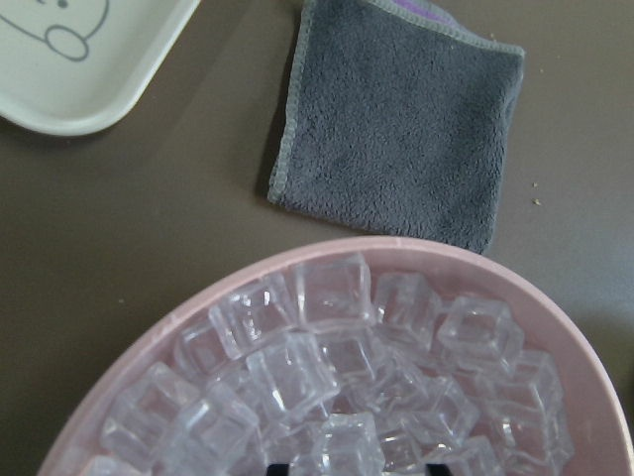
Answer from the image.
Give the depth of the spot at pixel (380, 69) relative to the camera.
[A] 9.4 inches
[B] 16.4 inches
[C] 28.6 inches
A
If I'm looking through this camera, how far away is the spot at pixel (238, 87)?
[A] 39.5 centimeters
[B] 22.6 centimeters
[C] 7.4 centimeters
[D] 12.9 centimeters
B
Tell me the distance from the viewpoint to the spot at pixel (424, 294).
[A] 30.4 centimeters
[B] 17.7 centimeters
B
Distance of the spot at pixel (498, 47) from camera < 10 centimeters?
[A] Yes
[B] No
B
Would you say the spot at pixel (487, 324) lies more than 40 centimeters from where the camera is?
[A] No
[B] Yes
A
